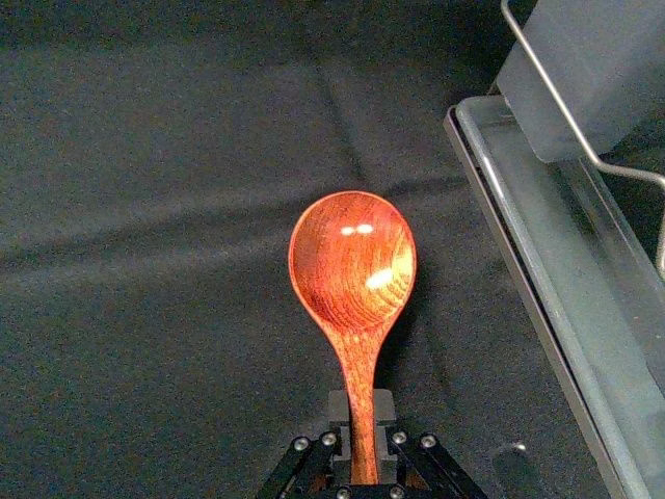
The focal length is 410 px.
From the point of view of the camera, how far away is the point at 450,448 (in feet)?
0.597

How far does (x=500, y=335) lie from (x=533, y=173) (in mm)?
103

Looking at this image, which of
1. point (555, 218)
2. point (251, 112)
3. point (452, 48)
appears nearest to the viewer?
point (555, 218)

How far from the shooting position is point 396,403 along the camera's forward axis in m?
0.188

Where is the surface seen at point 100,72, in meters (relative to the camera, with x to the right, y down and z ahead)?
(-0.146, -0.112, 0.255)

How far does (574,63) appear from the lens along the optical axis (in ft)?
0.548

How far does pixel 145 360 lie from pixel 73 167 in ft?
0.389

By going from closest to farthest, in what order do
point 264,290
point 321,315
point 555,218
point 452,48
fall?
point 321,315 < point 264,290 < point 555,218 < point 452,48

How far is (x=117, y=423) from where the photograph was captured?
0.176m

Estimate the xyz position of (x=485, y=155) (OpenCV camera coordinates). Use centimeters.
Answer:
(8.8, -5.4, 23.3)

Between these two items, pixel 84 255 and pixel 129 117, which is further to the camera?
pixel 129 117

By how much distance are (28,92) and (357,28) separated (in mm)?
217

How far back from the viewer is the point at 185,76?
26.0 centimetres

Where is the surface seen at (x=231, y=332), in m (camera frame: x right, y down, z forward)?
(-0.048, 0.039, 0.196)

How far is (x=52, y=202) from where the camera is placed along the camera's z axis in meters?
0.216

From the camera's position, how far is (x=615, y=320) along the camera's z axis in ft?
0.679

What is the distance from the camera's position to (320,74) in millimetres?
271

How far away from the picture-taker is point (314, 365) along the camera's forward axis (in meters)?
0.192

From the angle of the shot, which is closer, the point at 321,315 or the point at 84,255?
the point at 321,315

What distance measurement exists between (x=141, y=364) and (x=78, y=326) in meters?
0.036

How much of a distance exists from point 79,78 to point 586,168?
31.3 cm

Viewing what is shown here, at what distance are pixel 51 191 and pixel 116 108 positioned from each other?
2.51 inches
